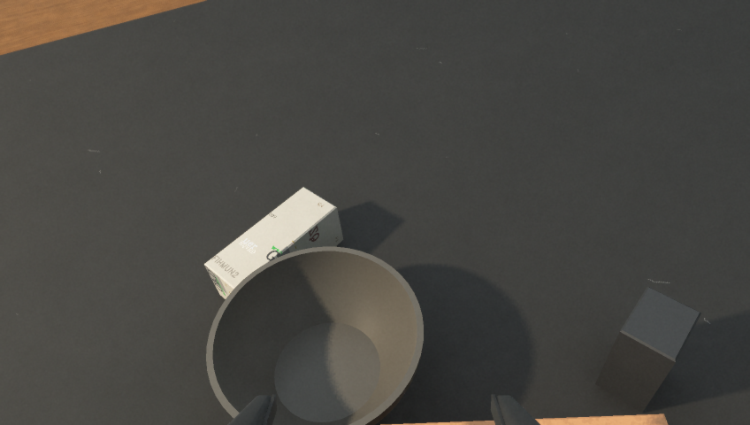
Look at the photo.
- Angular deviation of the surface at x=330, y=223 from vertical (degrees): 0
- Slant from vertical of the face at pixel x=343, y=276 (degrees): 25
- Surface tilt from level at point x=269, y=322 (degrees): 55
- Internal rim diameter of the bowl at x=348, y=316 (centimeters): 9.8
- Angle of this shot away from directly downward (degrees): 43
